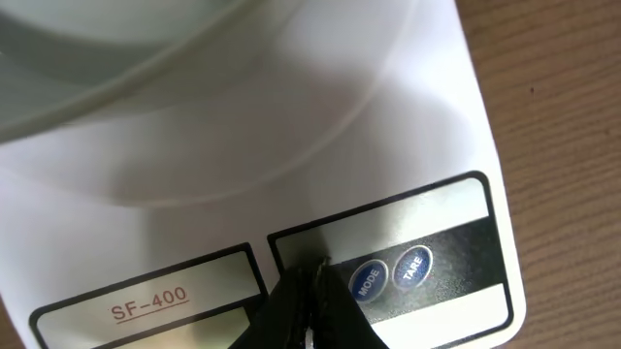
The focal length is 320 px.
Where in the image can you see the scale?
[340,145]

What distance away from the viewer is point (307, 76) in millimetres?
84

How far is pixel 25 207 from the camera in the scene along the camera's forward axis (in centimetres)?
8.7

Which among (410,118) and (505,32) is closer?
(410,118)

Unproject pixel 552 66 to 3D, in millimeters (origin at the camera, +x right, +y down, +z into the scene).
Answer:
(88, -40, 115)

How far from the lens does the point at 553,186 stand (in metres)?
0.117

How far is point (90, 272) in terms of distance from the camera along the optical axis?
9.0 cm

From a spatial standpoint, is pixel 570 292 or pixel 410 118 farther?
pixel 570 292

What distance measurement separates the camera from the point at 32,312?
9.1cm

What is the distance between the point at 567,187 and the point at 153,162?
0.142 m

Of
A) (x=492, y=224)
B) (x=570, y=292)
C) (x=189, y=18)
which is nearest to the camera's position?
(x=189, y=18)

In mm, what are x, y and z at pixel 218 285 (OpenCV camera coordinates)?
(-28, 33, 94)

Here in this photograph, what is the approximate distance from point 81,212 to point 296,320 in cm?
6.8

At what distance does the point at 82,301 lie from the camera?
0.091 meters

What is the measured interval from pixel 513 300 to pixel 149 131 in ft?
0.400

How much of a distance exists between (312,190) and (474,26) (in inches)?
3.36

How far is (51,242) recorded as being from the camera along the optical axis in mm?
89

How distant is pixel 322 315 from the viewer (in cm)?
7.2
